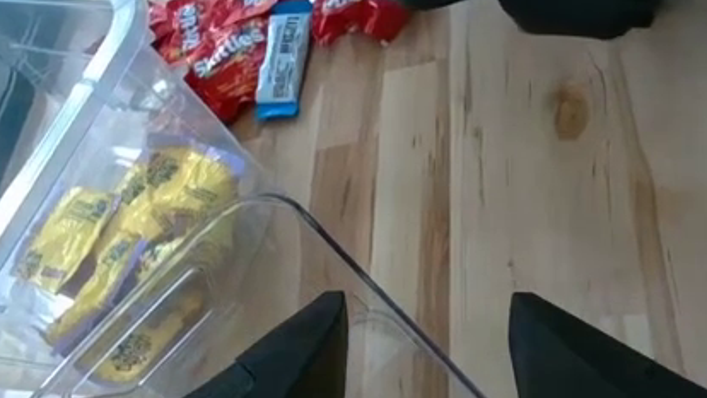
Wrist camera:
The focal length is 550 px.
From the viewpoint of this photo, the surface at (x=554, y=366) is 3.2 inches away.
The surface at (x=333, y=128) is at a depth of 14.0 inches.
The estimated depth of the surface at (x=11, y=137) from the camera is 20.2 inches.
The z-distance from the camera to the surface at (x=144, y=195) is 13.7 inches.
